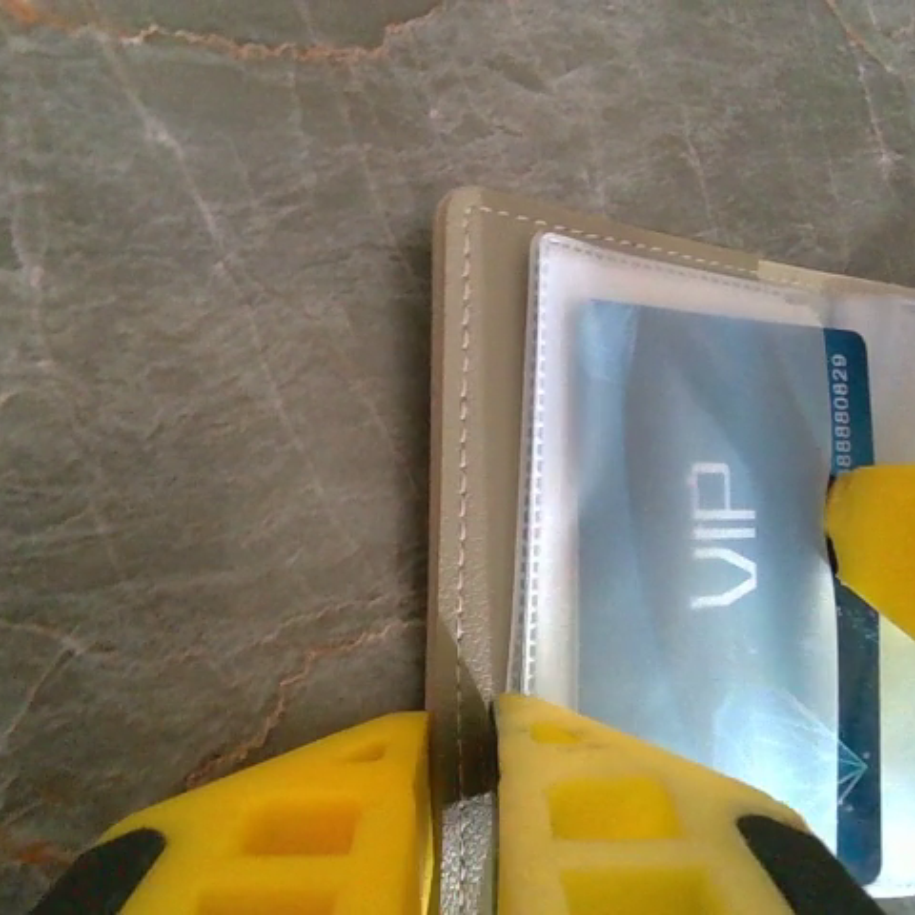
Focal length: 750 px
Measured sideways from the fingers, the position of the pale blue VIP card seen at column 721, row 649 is 3.6 cm right.
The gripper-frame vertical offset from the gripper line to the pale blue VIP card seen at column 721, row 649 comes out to 0.1 cm up.
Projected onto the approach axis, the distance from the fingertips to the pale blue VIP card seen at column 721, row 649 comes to 1.6 cm.
